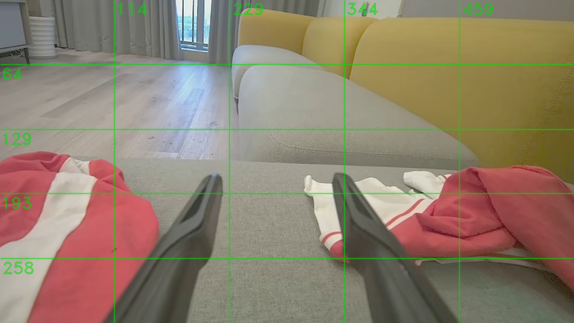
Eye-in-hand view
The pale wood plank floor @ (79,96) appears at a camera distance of 165.2 cm.
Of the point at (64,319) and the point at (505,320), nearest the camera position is the point at (64,319).
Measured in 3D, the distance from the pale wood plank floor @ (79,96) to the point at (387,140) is 183.1 cm.
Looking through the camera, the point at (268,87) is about 97.8 cm away.
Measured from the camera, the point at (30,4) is 223.6 cm away.
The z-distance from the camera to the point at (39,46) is 234.1 cm.
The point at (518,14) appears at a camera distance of 101.0 cm.
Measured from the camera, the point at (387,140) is 66.0 cm away.
